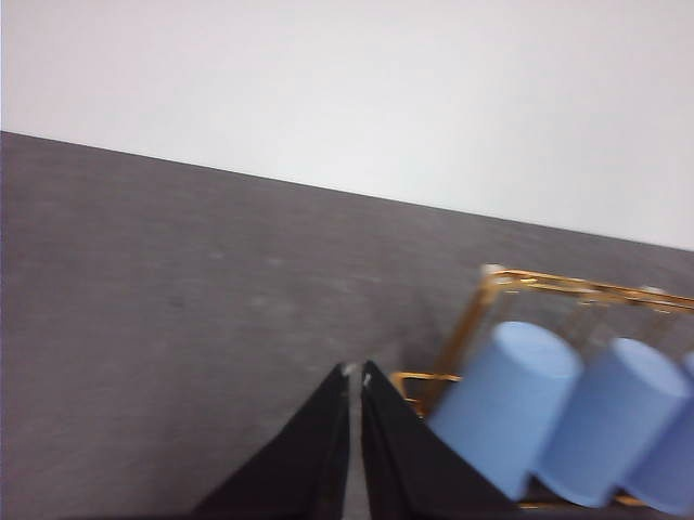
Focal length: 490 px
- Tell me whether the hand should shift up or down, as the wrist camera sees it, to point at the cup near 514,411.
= down
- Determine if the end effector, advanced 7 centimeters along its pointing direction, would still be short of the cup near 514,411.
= Yes
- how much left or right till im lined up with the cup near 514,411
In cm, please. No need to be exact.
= right 9
